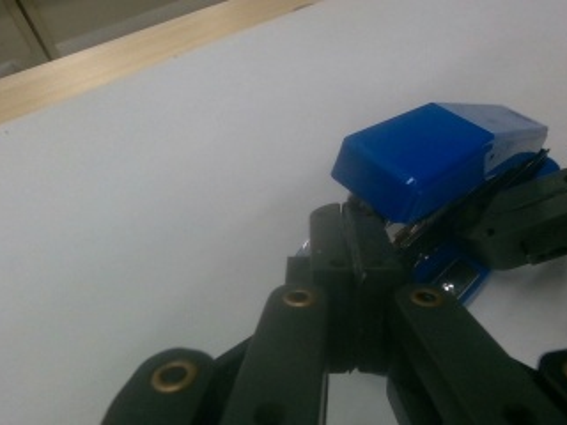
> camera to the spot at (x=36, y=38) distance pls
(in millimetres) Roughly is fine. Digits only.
1148
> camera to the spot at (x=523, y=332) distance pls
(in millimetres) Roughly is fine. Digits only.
133
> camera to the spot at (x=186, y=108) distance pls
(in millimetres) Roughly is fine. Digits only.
228
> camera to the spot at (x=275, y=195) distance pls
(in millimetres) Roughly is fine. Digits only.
181
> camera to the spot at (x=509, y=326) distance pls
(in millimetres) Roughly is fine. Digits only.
134
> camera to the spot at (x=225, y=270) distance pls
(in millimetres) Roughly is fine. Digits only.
157
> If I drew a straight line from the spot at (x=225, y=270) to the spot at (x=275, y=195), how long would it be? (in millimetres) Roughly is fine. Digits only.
44
